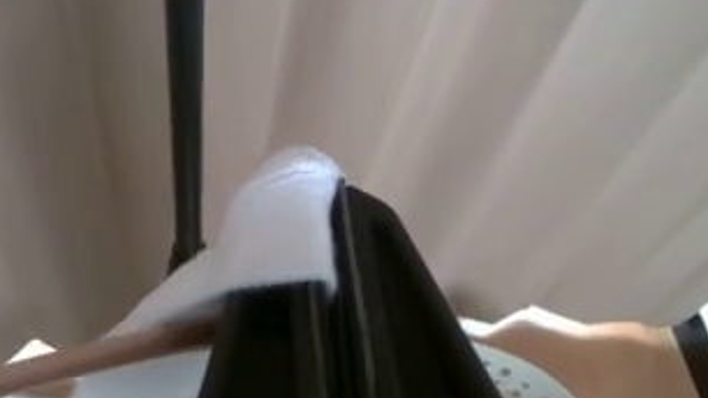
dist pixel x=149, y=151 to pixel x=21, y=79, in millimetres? 171
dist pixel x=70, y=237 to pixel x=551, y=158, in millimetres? 653
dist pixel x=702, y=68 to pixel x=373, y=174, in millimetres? 390
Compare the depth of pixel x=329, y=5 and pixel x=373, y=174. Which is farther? pixel x=373, y=174
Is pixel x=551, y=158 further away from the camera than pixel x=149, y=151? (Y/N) Y
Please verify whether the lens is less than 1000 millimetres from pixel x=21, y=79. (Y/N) Y
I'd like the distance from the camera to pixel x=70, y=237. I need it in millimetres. 996
